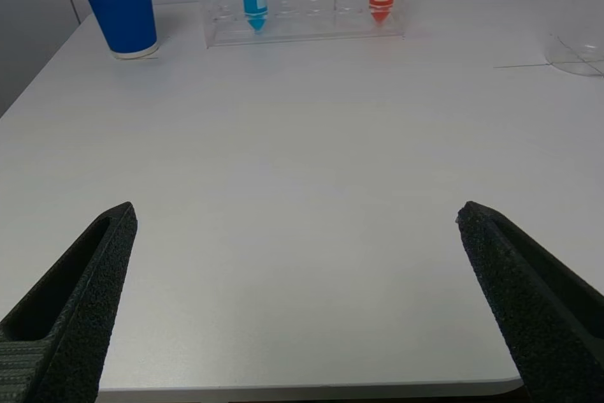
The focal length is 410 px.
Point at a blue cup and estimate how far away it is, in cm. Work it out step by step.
Location: (134, 40)
Endpoints: (102, 30), (154, 23)
Apparent size = sqrt((154 - 102)^2 + (30 - 23)^2) = 52 px
Actual size: about 6.1 cm
Distance = focal length * actual size / apparent size = 410 * 6.1 / 52 = 48.1 cm
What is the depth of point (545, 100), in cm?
37.2
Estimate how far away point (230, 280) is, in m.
0.26
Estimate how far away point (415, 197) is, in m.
0.29
